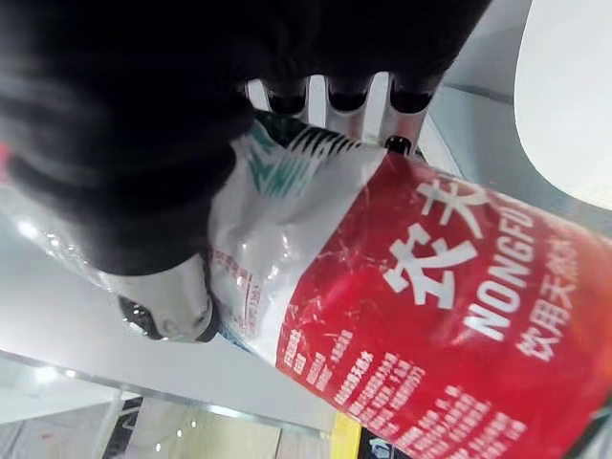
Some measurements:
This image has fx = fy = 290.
How far away from the viewer does point (x=129, y=278) sit? Roughly is fine. Spell it out.
seven centimetres

Under 10 centimetres from the camera, point (x=481, y=331)? Answer yes or no.
yes

How far into the scene is point (x=63, y=243), counting from the camera? Roughly is fine. Spell it out.
eight centimetres

how far is it point (x=588, y=288) to point (x=129, y=278)
Roughly is fine. Spell it out.
ten centimetres

How far from the camera would you say point (x=426, y=273) is? Roughly is fine. Spell it out.
seven centimetres

Checking: how far is point (x=566, y=292) from my camera right now? Roughly is fine. Spell it out.
six centimetres

